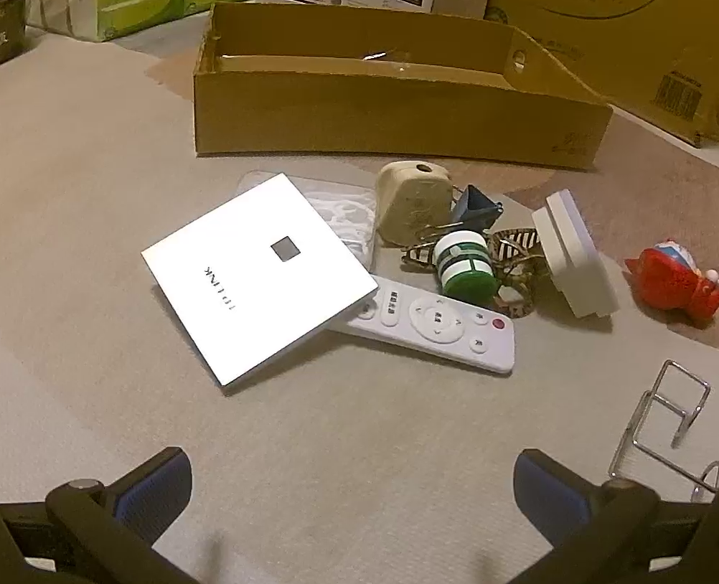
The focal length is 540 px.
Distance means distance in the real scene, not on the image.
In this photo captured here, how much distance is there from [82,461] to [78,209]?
0.612ft

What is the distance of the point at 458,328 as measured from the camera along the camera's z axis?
27.2 centimetres

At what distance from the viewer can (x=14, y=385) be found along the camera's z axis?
0.217 meters

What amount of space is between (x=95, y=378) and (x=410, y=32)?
48.0 centimetres

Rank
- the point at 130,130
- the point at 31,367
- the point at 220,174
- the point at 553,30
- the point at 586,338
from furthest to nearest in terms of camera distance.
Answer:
the point at 553,30 > the point at 130,130 > the point at 220,174 > the point at 586,338 > the point at 31,367

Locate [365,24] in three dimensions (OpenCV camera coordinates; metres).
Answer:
(0.007, -0.286, 0.520)

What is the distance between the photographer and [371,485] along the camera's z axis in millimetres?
214

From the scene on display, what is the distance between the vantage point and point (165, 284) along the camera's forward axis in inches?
9.89

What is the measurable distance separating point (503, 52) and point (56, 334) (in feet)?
1.796

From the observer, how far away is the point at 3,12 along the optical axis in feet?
1.515

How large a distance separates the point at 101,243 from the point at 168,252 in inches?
2.76

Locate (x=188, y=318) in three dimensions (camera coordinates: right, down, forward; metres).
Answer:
(-0.081, 0.012, 0.244)

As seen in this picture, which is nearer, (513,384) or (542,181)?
(513,384)

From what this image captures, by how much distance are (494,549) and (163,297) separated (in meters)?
0.206

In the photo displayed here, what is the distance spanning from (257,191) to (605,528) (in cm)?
24.3

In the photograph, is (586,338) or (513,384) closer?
(513,384)

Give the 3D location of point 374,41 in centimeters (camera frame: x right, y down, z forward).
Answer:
(1.6, -27.2, 53.7)

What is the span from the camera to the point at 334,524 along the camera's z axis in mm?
199

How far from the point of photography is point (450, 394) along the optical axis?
25.4 cm

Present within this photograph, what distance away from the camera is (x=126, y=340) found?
249 millimetres

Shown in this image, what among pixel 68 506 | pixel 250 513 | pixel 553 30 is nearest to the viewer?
pixel 68 506

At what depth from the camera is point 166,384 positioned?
234mm

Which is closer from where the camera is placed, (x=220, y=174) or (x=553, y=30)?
(x=220, y=174)
